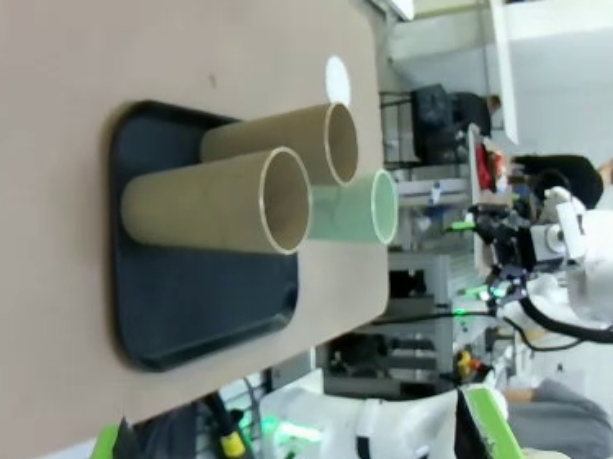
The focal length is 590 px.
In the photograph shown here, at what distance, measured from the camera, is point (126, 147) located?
526 millimetres

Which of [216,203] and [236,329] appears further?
[236,329]

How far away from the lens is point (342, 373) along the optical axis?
3052 mm

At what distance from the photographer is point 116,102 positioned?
51.5cm

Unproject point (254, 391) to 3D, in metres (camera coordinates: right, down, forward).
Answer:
(-0.090, 0.286, 1.020)

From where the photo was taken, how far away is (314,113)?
584 mm

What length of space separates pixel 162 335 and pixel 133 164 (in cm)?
17.3

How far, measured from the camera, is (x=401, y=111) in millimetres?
3509

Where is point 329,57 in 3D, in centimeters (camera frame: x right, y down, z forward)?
(3.9, -27.7, 93.6)

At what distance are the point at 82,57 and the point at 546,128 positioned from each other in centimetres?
468.0

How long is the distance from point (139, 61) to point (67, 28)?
94 mm

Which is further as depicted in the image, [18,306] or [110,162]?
[110,162]

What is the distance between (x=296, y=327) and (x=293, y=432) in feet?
1.125

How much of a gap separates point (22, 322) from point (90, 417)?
118 mm

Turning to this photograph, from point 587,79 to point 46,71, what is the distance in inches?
178.01

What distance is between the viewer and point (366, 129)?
1.086 m

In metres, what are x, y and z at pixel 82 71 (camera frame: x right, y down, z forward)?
(-0.192, -0.136, 0.474)

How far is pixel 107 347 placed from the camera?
1.661 feet

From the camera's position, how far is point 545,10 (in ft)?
11.455

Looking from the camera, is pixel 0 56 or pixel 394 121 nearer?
pixel 0 56

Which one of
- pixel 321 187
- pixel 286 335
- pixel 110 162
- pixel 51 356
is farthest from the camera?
pixel 286 335

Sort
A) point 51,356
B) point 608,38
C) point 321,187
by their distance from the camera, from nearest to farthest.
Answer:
point 51,356, point 321,187, point 608,38

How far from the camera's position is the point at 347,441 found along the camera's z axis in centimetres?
109.6
